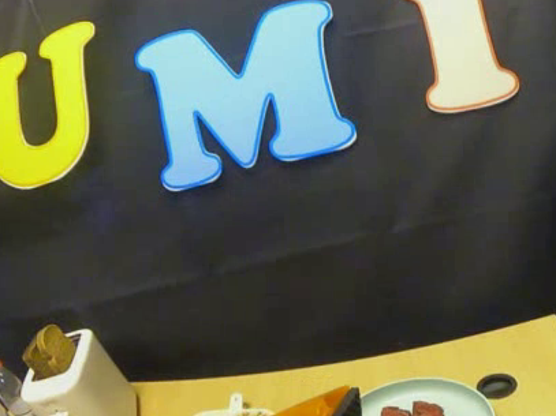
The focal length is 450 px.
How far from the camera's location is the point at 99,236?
0.83 metres

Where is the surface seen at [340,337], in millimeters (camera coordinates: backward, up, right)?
(-799, -274, 105)

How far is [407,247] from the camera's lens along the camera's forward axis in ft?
2.45

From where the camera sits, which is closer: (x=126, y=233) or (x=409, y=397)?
(x=409, y=397)

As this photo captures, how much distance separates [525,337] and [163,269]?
0.65 m

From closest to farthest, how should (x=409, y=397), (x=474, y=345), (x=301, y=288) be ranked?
(x=409, y=397) < (x=474, y=345) < (x=301, y=288)

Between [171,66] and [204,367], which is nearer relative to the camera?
[171,66]

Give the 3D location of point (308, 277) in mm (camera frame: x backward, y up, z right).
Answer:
(-788, -139, 50)

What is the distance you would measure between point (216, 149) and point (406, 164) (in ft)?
1.09

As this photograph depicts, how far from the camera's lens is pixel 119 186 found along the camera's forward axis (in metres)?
0.81

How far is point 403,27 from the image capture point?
0.69 m

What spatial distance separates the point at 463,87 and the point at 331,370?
585 mm

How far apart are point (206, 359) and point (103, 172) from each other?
1.462 ft

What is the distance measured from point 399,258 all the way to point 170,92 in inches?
20.95

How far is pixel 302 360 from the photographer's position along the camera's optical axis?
0.82 m

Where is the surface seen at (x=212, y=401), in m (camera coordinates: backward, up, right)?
(-0.702, -0.364, -0.144)

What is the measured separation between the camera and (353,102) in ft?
2.38

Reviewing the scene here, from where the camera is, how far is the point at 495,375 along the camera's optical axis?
1.681 feet

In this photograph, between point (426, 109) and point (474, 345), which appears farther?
point (426, 109)

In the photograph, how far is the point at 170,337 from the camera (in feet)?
2.80

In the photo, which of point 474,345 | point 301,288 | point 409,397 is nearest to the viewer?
point 409,397

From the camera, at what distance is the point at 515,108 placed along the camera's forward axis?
26.37 inches

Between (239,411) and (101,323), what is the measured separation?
0.40 meters
